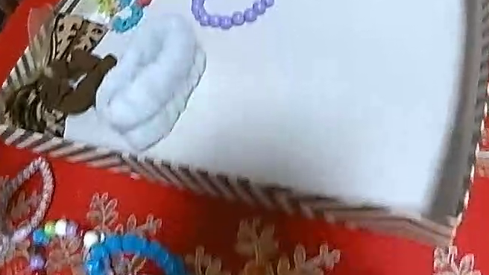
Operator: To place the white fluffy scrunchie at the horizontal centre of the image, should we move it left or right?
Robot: Right
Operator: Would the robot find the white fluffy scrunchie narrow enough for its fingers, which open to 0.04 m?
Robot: No
